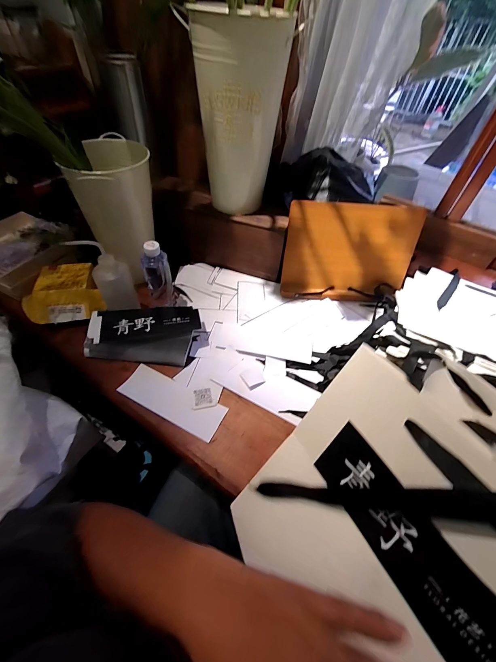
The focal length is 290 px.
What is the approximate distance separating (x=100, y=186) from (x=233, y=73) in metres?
0.315

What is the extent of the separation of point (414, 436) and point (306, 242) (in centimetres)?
56.1

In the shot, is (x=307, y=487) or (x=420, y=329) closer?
(x=307, y=487)

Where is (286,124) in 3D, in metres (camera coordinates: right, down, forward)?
(0.095, -0.514, 0.713)

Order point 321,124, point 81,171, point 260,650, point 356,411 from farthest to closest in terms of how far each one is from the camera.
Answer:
point 321,124 > point 81,171 > point 356,411 > point 260,650

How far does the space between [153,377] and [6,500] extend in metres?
0.274

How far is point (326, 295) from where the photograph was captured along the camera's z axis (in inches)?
29.44

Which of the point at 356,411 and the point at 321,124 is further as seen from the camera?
the point at 321,124

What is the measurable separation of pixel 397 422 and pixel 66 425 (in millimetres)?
555

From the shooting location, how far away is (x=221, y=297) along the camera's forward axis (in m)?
0.744

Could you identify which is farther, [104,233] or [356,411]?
[104,233]

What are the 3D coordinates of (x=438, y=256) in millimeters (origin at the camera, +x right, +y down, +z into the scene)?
(529, -207, 795)

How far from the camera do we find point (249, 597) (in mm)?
212

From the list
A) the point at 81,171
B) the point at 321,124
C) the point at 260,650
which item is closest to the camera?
the point at 260,650

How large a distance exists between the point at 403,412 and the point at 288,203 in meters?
0.592

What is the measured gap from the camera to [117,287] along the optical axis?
59.4cm

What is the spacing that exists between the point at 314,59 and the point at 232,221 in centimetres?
38.4

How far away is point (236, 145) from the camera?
59.2 centimetres

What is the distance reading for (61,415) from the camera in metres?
0.537

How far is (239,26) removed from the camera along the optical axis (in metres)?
0.445

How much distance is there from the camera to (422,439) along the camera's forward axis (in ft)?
0.760

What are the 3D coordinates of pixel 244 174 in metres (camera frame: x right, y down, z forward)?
(-0.008, -0.351, 0.644)

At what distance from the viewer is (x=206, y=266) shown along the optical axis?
2.626 feet
